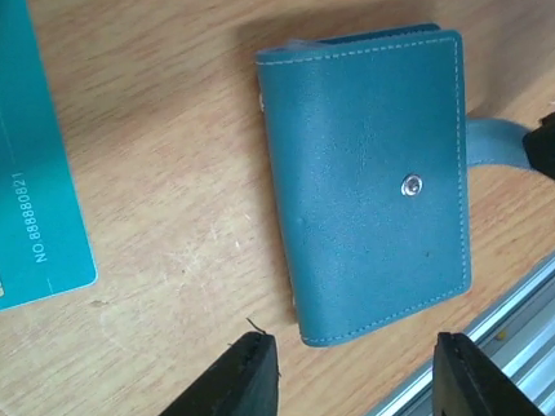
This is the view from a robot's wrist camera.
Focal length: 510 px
To come at the teal card at (16, 243) from its side facing the gripper, should you approach it from its right or left, in the camera's view?
Answer: right
To remove the teal card at (16, 243) from the shot by discarding one half, right or left, which half goes?
Answer: left
